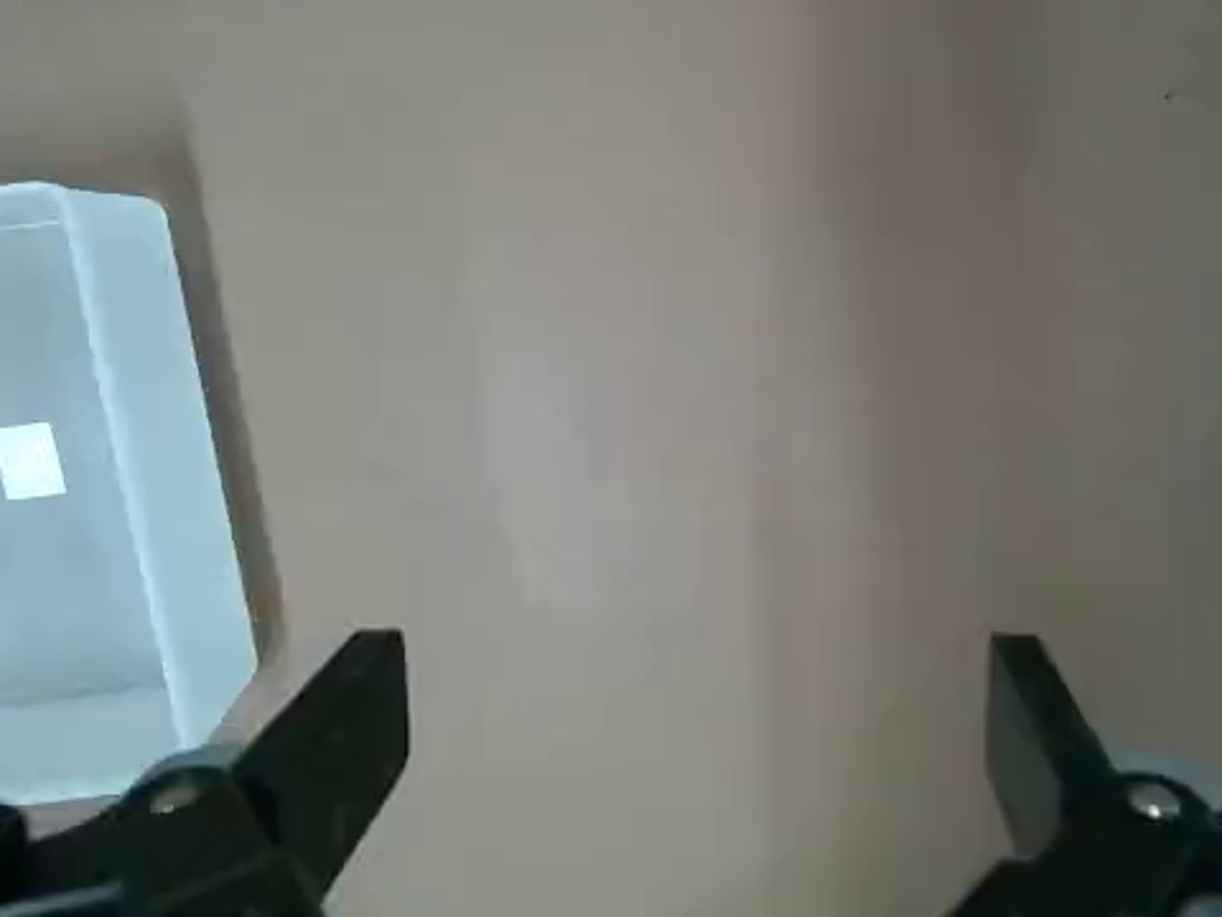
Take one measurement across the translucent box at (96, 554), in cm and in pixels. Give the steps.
True span ≈ 31.5 cm
Endpoints: (96, 194), (96, 793)
Span in pixels = 793 − 194 = 599 px
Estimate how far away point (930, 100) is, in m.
0.581
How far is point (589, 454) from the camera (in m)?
0.605
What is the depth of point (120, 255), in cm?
51.8
